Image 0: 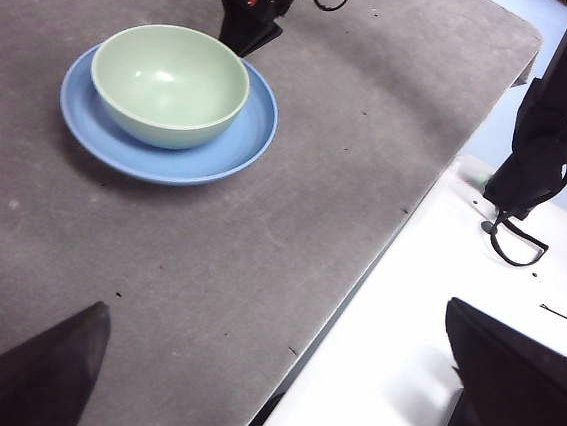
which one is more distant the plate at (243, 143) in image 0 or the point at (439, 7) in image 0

point at (439, 7) in image 0

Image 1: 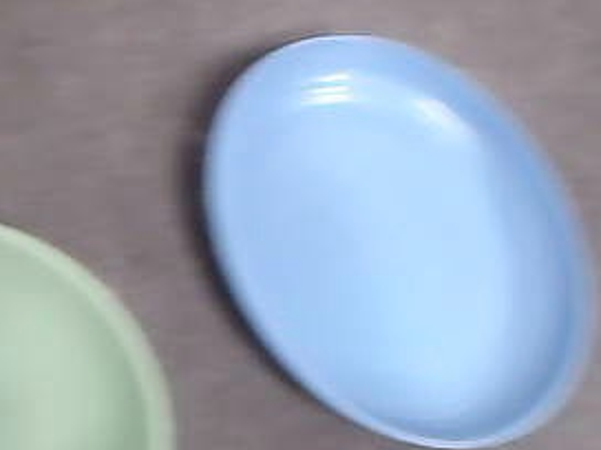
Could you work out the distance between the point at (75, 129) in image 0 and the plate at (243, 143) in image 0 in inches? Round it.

6

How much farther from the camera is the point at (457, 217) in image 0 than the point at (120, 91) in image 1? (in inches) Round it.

4

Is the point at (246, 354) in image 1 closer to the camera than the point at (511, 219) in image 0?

Yes.

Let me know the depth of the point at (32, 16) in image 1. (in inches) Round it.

17

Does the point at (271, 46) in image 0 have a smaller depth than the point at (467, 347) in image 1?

No.

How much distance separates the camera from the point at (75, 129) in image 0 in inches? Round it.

16

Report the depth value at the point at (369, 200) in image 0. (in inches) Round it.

21

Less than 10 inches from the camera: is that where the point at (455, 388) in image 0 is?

No.

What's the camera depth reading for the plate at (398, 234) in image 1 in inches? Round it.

18

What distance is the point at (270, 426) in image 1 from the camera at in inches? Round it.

16

